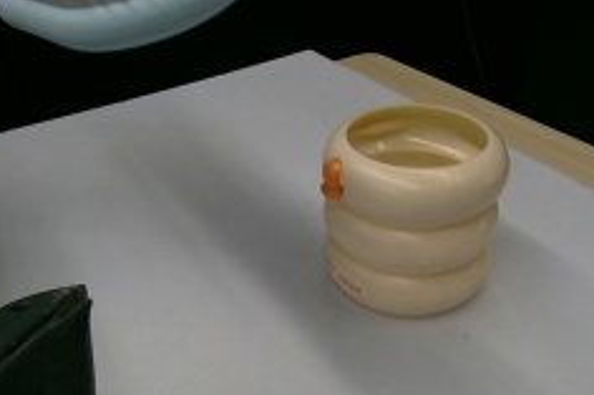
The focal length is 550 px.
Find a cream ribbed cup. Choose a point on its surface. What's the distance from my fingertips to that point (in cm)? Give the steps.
Where the fingertips would meet: pixel (347, 293), depth ≈ 11.2 cm
Cream ribbed cup: pixel (416, 210), depth ≈ 27.7 cm
Ahead = object depth - fingertip depth = 27.7 - 11.2 = 16.5 cm
Right of the fingertips ≈ 4.8 cm
Down from the fingertips ≈ -3.3 cm
Total distance = √(ahead² + right² + down²) = √(16.5² + 4.8² + (-3.3)²) = 17.5 cm
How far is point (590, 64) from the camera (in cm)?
132.8
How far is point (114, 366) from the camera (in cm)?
31.4
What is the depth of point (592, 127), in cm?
139.1
